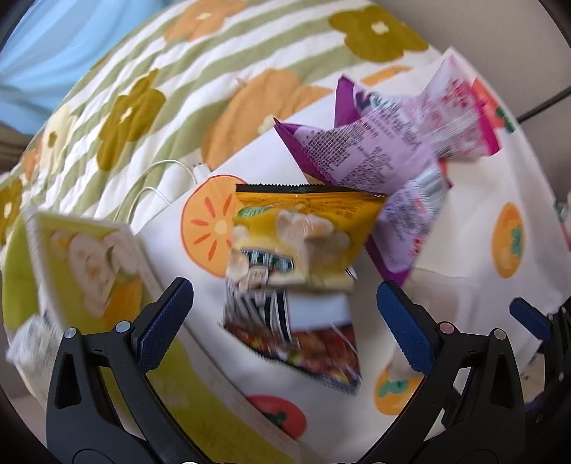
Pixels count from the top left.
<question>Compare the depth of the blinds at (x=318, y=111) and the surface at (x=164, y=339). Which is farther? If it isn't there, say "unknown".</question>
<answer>unknown</answer>
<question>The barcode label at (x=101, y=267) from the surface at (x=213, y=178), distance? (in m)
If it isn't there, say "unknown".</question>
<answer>unknown</answer>
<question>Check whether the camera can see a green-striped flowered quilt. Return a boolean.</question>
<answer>true</answer>
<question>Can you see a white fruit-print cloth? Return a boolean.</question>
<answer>true</answer>
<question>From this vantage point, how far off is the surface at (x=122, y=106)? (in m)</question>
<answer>Looks like 0.448 m.</answer>
